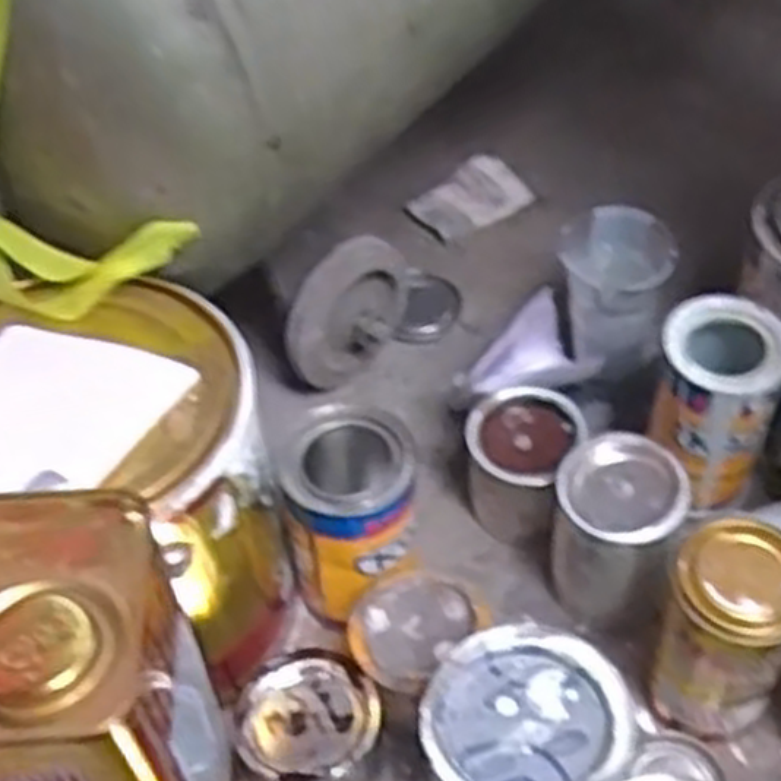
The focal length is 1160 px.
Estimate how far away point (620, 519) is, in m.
0.652
